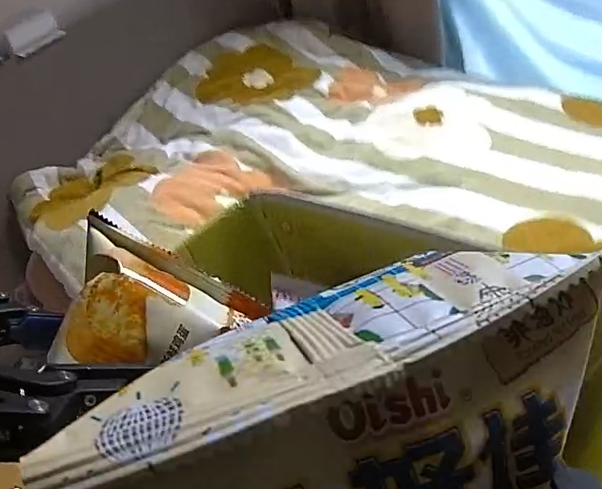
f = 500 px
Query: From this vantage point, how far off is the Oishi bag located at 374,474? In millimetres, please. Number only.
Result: 67
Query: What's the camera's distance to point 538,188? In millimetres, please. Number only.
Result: 782
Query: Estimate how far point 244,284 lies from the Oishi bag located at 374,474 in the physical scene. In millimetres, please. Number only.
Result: 328
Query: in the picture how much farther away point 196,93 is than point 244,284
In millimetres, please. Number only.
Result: 806
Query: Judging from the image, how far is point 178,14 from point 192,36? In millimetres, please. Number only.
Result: 81
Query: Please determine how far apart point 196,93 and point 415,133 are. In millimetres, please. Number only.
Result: 569
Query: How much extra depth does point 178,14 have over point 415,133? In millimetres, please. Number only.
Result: 322
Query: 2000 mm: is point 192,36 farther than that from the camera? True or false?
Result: False.
